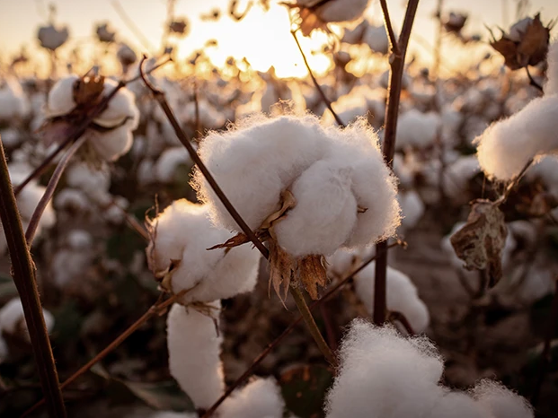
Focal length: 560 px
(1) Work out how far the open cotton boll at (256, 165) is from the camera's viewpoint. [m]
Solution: 0.246 metres
